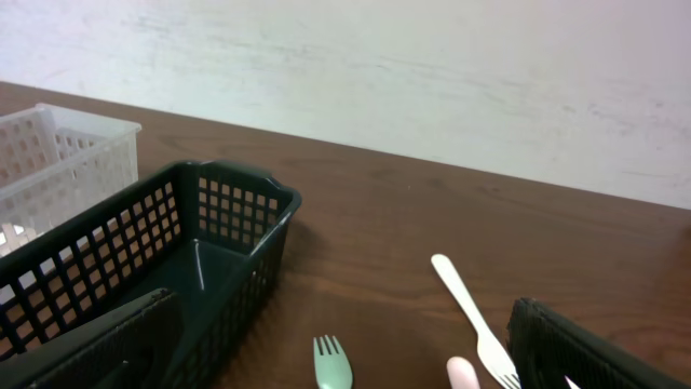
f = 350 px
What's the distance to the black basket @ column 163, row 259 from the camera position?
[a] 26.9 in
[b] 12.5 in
b
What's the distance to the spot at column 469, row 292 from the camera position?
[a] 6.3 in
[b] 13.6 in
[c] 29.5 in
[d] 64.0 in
b
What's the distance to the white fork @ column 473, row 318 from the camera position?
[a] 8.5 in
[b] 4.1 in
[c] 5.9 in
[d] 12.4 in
d
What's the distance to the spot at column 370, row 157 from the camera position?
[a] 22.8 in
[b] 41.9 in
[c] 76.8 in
a
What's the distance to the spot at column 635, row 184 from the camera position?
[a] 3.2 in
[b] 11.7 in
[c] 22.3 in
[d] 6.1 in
c
